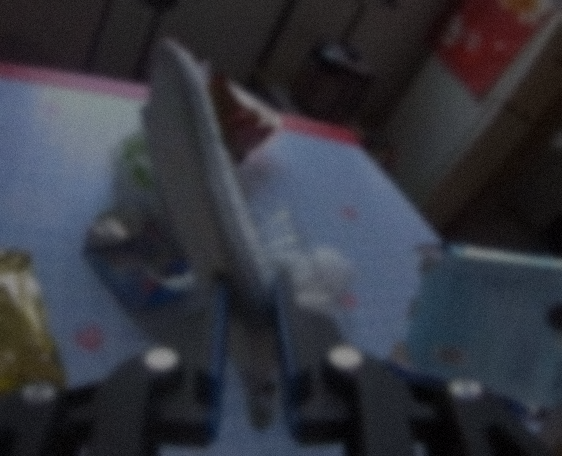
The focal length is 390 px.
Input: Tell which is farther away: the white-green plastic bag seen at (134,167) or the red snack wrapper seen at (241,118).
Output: The red snack wrapper
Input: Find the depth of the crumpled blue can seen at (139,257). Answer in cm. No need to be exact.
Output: 36 centimeters
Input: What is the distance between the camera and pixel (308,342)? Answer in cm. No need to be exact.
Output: 9 centimeters
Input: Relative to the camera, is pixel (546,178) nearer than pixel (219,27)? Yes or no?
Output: No
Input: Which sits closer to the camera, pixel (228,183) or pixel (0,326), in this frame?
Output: Pixel (228,183)
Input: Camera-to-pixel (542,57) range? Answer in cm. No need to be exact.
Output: 127 centimeters
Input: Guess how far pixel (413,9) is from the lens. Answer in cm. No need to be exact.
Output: 158 centimeters
